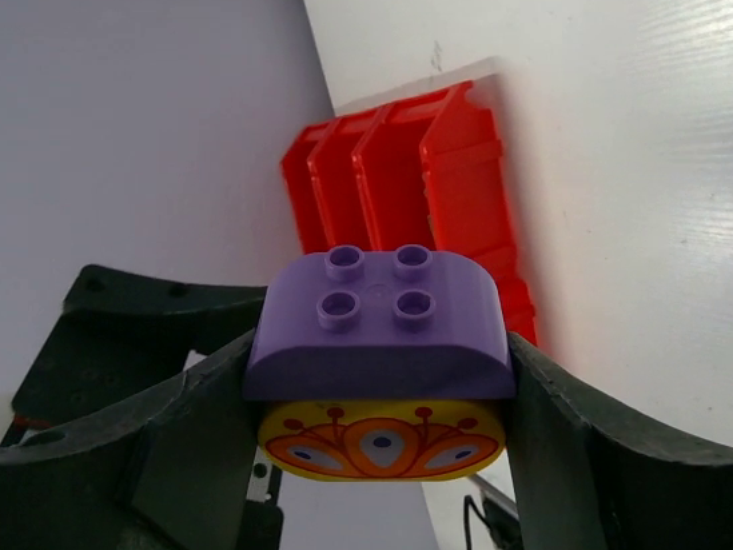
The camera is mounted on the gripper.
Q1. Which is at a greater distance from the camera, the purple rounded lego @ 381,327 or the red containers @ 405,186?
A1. The red containers.

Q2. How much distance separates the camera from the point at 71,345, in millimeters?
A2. Around 205 mm.

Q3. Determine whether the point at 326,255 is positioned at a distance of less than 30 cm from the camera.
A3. Yes.

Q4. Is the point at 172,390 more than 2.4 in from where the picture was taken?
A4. Yes.

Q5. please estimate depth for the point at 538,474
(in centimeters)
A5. Around 9.8 cm.

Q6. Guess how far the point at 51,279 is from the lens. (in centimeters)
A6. Around 62.6 cm.

